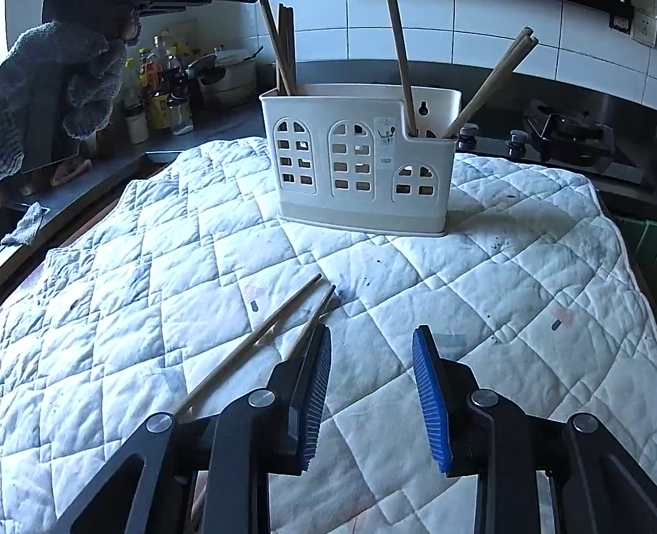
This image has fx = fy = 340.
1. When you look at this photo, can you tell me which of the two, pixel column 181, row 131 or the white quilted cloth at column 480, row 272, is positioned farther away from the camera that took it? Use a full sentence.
Out of pixel column 181, row 131 and the white quilted cloth at column 480, row 272, the one further from the camera is pixel column 181, row 131.
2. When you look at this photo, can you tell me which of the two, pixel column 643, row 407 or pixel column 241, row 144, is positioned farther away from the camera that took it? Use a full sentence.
Out of pixel column 643, row 407 and pixel column 241, row 144, the one further from the camera is pixel column 241, row 144.
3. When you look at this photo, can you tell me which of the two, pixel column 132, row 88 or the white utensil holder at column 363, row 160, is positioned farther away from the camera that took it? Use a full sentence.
Out of pixel column 132, row 88 and the white utensil holder at column 363, row 160, the one further from the camera is pixel column 132, row 88.
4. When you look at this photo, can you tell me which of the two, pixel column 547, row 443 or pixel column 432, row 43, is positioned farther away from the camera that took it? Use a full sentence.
Out of pixel column 547, row 443 and pixel column 432, row 43, the one further from the camera is pixel column 432, row 43.
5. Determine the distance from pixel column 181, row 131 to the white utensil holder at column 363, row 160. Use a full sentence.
Going straight from pixel column 181, row 131 to the white utensil holder at column 363, row 160 covers 74.0 centimetres.
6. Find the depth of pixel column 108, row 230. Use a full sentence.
From where the picture was taken, pixel column 108, row 230 is about 42.0 centimetres away.
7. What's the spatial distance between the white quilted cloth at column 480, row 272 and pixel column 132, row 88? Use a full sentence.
The direct distance between the white quilted cloth at column 480, row 272 and pixel column 132, row 88 works out to 109.1 centimetres.
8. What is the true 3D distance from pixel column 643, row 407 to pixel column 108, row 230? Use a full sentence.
The distance of pixel column 643, row 407 from pixel column 108, row 230 is about 62.6 centimetres.
